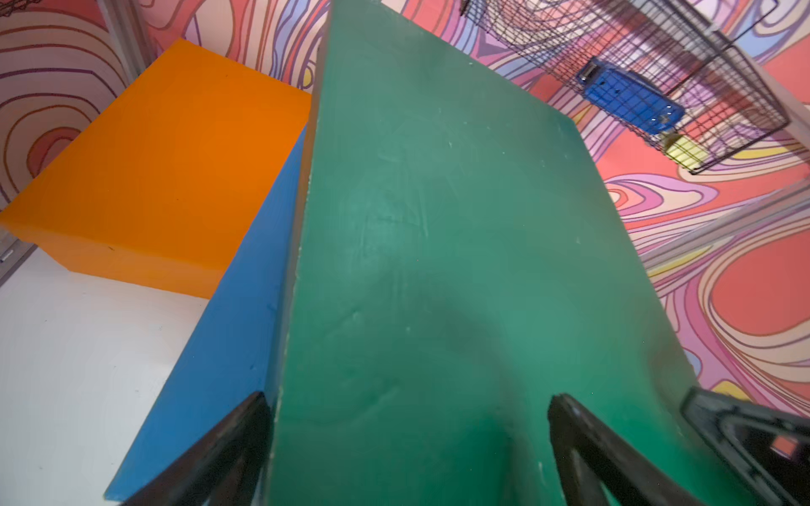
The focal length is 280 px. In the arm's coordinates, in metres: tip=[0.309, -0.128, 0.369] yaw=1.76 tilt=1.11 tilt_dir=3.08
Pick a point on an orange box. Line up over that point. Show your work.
Orange box: pixel (139, 209)
Going straight down, the gripper lands at: (406, 408)
Offset right in the image ≈ -0.205 m
Offset up in the image ≈ 0.193 m
Image right, in the arm's axes = (cos(yaw), sin(yaw)) = (cos(1.76), sin(1.76)) = (-0.188, 0.982)
Image up, in the arm's axes = (-sin(yaw), cos(yaw)) = (-0.982, -0.188)
Move = offset right × image right + offset up × image up = -0.205 × (-0.188, 0.982) + 0.193 × (-0.982, -0.188) = (-0.151, -0.238) m
Target = tip + move = (0.309, -0.128) + (-0.151, -0.238) = (0.158, -0.366) m
Length of the move = √((-0.151)² + (-0.238)²) = 0.282 m
Lined up already (within 0.02 m)? 0.282 ≥ 0.02, so no
